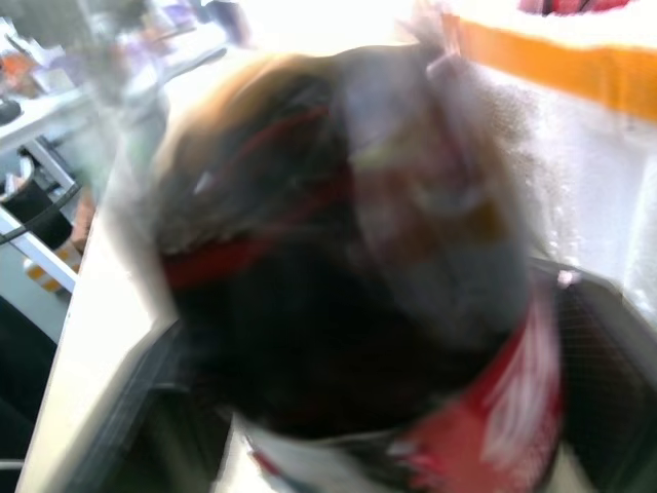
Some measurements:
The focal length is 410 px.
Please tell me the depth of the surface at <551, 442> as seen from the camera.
approx. 64mm

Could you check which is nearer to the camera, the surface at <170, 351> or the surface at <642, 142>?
the surface at <170, 351>

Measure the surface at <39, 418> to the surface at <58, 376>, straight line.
approx. 26mm

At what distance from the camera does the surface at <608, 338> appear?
approx. 61mm

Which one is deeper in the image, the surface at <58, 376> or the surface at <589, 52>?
the surface at <58, 376>

